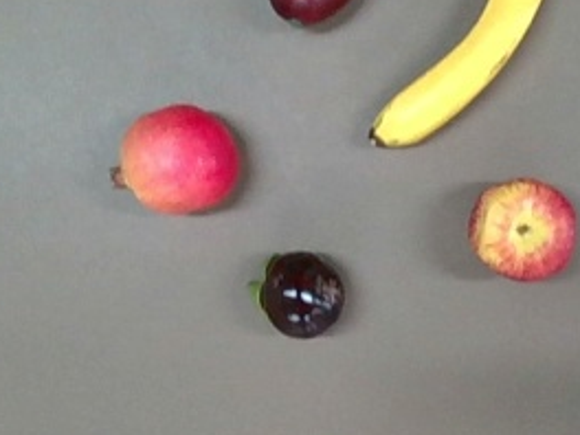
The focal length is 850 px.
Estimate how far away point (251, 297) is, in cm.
63.8
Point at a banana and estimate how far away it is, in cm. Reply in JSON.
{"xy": [436, 97], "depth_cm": 58.3}
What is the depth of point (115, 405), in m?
0.649
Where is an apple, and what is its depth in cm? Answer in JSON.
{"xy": [523, 218], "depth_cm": 56.3}
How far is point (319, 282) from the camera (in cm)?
58.6
